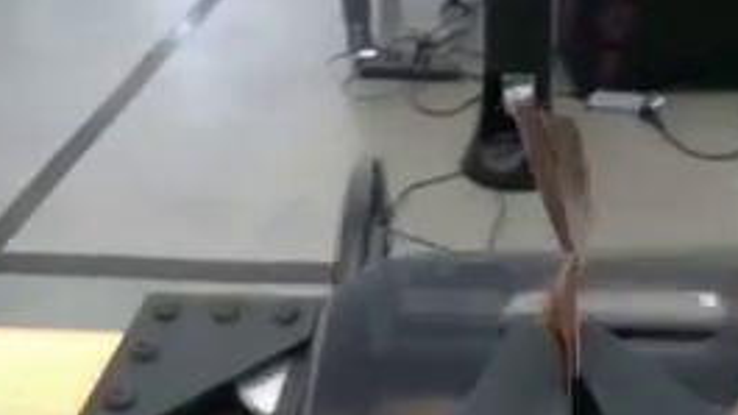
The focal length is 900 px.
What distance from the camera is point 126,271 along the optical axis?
5.842 ft

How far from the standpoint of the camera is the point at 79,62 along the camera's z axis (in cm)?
262.8

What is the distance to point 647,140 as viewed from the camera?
6.584 feet

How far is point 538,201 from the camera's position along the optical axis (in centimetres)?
184.2

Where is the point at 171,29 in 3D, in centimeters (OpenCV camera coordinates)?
(-58.2, -53.1, 277.1)

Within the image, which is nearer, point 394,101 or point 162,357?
point 162,357

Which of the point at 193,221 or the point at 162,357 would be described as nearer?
the point at 162,357

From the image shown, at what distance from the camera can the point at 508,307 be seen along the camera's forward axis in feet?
0.693

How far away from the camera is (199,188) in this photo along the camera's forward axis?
6.608ft

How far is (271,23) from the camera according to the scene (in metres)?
2.753

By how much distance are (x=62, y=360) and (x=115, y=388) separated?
0.196 ft

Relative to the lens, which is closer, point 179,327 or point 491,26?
point 179,327

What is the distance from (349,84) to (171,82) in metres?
0.487

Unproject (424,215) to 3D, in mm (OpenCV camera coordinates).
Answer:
(117, 18, 1838)

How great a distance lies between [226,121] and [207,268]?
60.3 centimetres

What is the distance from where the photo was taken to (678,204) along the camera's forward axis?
5.893 ft

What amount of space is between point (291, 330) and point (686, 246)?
1.529 m

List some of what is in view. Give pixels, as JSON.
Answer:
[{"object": "flat orange-brown packet", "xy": [550, 204]}]
